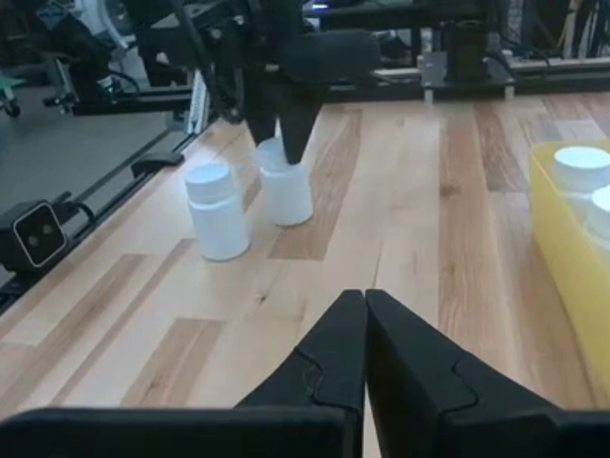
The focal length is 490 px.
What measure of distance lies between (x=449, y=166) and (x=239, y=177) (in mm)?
224

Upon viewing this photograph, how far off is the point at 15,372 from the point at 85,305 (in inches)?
2.64

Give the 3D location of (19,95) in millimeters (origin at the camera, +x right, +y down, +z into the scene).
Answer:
(-2623, -1231, 4557)

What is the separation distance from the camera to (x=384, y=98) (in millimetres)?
718

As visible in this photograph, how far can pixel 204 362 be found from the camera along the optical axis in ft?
1.004

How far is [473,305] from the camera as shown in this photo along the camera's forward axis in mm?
320

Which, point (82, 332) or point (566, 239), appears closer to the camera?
point (566, 239)

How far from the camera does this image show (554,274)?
12.86 inches

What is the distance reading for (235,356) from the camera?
12.13 inches

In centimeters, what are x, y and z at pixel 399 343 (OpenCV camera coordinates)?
(1.5, 1.8, 7.8)

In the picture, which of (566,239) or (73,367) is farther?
(73,367)

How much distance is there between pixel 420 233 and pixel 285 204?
0.381 ft

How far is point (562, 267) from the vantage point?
1.010 ft

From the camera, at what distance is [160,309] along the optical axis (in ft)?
1.169

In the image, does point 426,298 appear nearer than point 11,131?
Yes

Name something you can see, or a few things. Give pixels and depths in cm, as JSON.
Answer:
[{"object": "basket", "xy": [559, 207], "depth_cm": 30.2}, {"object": "table", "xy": [361, 236], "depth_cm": 40.7}]

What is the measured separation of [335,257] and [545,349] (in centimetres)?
16.3

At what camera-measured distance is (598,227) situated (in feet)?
0.896
